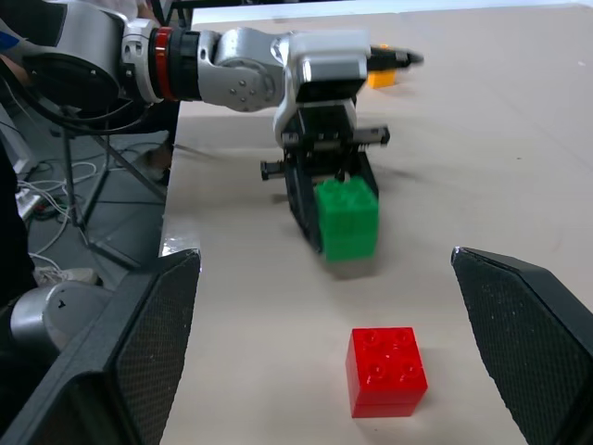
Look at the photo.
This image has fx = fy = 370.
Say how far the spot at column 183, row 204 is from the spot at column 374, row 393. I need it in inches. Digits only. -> 8.2
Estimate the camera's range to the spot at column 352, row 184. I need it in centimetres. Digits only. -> 22.3
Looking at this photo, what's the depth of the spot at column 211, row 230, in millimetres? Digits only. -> 277
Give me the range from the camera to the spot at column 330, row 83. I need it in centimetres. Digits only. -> 21.9
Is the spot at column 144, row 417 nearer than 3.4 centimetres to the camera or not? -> nope
